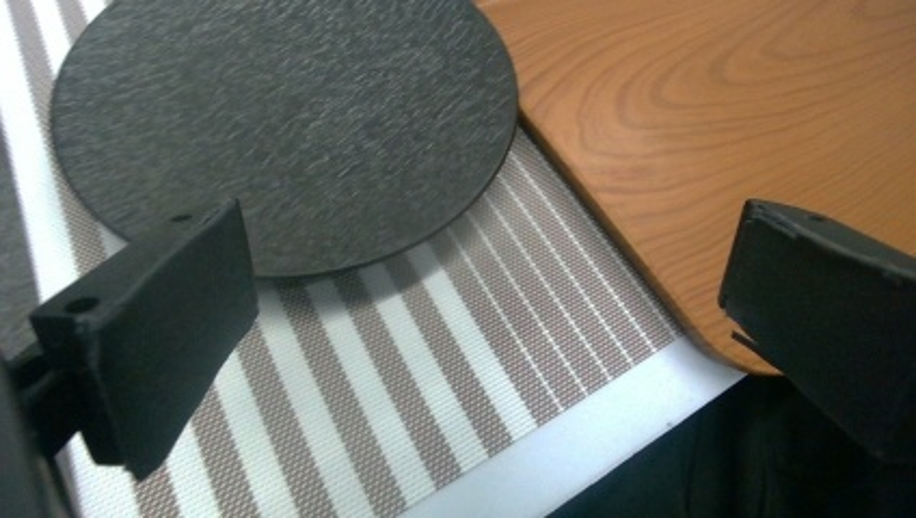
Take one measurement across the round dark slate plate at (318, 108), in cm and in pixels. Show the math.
Actual span ≈ 19.3 cm
Opposite edges: (55, 138), (510, 138)
Span in pixels = 510 - 55 = 455 px
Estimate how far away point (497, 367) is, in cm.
19.0
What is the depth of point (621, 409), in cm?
18.9
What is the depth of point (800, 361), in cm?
7.5
